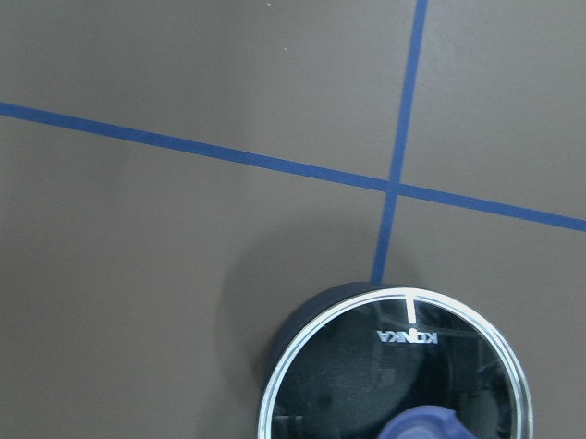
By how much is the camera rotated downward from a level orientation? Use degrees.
85
